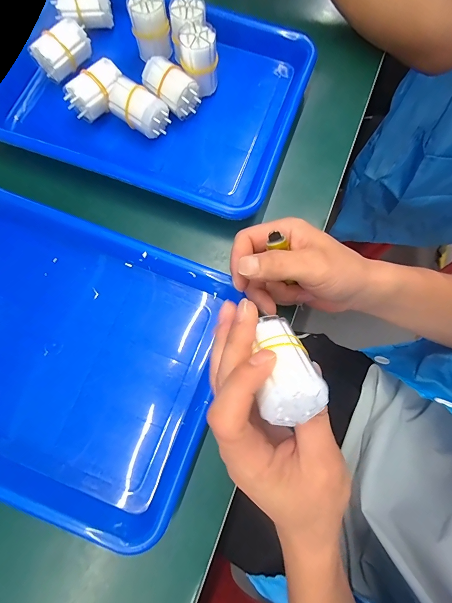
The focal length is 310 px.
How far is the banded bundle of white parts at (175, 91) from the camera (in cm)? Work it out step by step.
Edge pixels: (146, 61), (196, 109)
True span ≈ 7.8 cm
Span in pixels = √((196 - 146)² + (109 - 61)²) = 69 px
Depth = focal length × true span / span in pixels = 310 × 7.8 / 69 = 35.0 cm
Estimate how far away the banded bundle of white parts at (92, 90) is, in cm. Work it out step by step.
Edge pixels: (69, 109), (116, 66)
True span ≈ 6.9 cm
Span in pixels = √((116 - 69)² + (109 - 66)²) = 64 px
Depth = focal length × true span / span in pixels = 310 × 6.9 / 64 = 33.4 cm
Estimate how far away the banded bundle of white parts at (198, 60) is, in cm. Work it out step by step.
Edge pixels: (198, 23), (201, 97)
True span ≈ 8.2 cm
Span in pixels = √((201 - 198)² + (97 - 23)²) = 74 px
Depth = focal length × true span / span in pixels = 310 × 8.2 / 74 = 34.4 cm
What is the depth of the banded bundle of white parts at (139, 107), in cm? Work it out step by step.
Edge pixels: (110, 90), (165, 132)
True span ≈ 7.7 cm
Span in pixels = √((165 - 110)² + (132 - 90)²) = 69 px
Depth = focal length × true span / span in pixels = 310 × 7.7 / 69 = 34.6 cm
